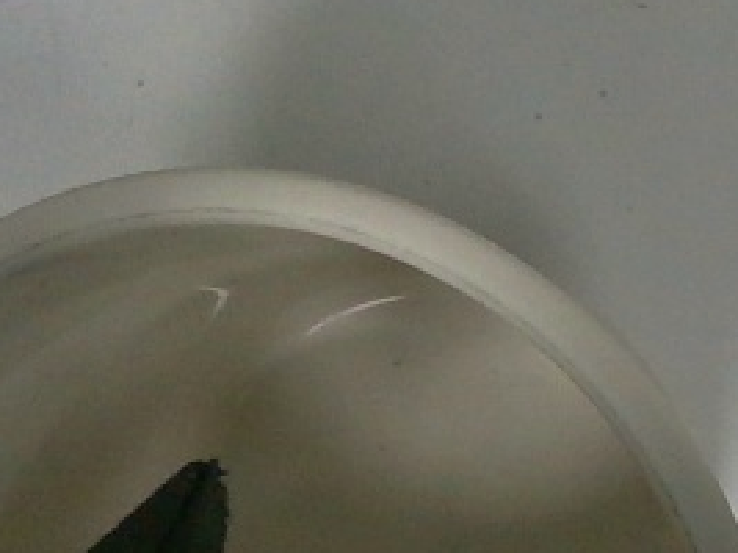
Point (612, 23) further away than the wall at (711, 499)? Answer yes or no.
Yes
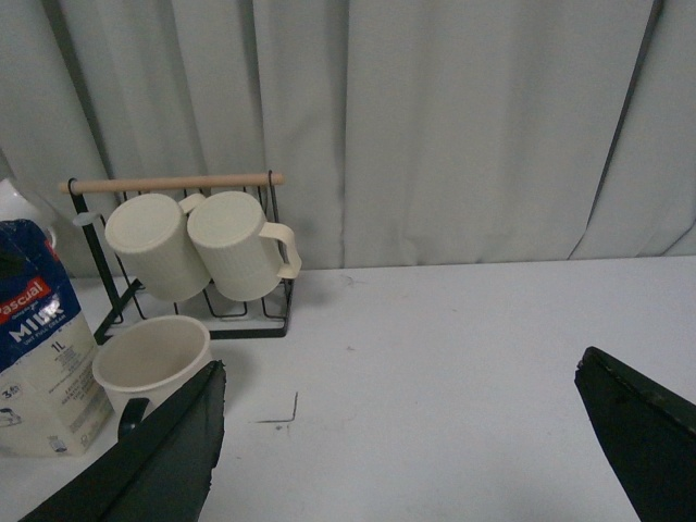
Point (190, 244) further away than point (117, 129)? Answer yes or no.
No
